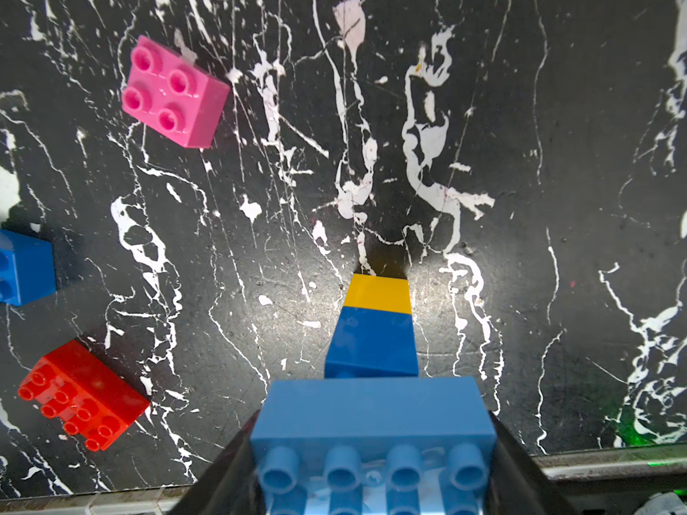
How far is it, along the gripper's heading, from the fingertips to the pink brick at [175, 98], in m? 0.085
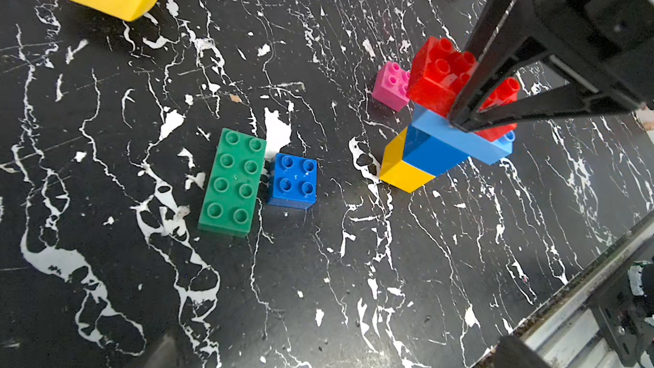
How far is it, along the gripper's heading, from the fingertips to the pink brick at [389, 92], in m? 0.237
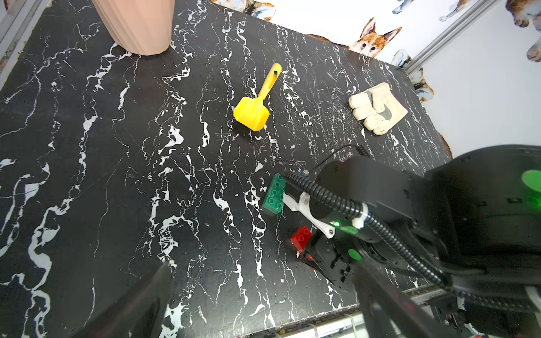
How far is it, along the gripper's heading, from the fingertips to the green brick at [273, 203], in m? 0.204
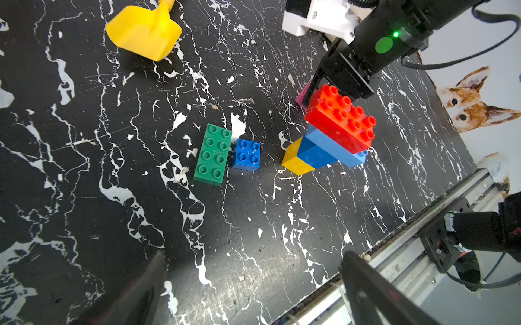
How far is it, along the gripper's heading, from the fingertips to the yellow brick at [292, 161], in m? 0.153
